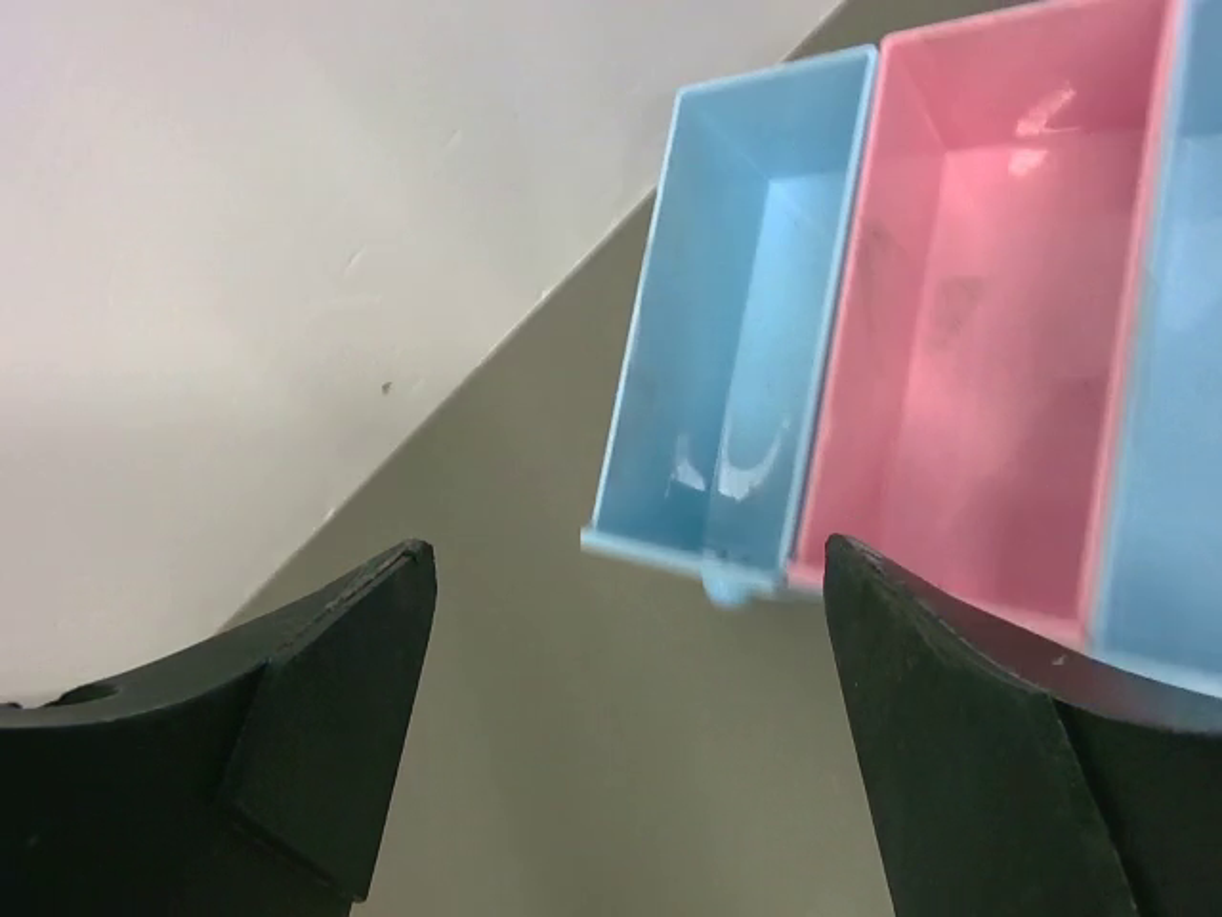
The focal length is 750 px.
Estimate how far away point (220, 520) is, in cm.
43.1
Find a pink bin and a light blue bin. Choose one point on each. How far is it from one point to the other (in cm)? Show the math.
Pink bin: at (965, 434), depth: about 26.2 cm
Light blue bin: at (701, 482), depth: about 30.8 cm
Gap across the image: about 9.0 cm
Depth gap = 30.8 - 26.2 = 4.6 cm
Distance = sqrt(gap across the image^2 + depth gap^2) = sqrt(9.0^2 + 4.6^2) = 10.1 cm
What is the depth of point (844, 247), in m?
0.222
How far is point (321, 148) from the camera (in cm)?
27.5
